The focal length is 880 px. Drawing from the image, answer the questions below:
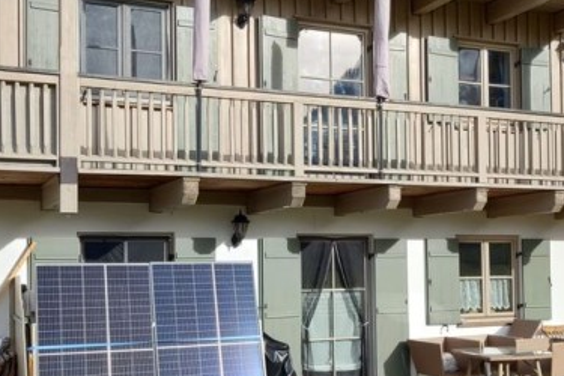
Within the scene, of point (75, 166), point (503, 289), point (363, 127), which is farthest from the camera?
point (503, 289)

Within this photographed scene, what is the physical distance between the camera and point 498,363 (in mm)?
10929

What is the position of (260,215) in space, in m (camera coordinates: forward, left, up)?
(11.05, 0.26, -0.35)

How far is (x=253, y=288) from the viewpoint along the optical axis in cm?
956

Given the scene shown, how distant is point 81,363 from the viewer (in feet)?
27.8

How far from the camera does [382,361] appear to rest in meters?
11.5

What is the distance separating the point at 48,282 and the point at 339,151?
363 centimetres

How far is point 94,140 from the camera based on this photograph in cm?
928

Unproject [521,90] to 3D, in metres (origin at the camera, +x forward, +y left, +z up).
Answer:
(12.97, -3.57, 1.45)

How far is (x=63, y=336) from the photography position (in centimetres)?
851

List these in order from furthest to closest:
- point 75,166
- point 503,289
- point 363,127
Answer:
point 503,289 → point 363,127 → point 75,166

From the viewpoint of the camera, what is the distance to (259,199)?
10.6 meters

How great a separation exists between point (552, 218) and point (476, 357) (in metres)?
3.48

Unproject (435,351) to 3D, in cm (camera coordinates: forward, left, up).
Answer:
(1105, -197, -209)

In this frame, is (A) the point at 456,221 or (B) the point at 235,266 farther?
(A) the point at 456,221

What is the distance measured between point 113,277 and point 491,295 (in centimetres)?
595

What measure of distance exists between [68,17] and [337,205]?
4205 mm

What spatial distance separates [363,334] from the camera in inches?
456

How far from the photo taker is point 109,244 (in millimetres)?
10442

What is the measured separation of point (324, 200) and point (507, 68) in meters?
3.83

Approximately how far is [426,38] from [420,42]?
116 millimetres

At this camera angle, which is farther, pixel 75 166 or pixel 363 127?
pixel 363 127

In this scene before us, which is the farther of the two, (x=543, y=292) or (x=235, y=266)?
(x=543, y=292)
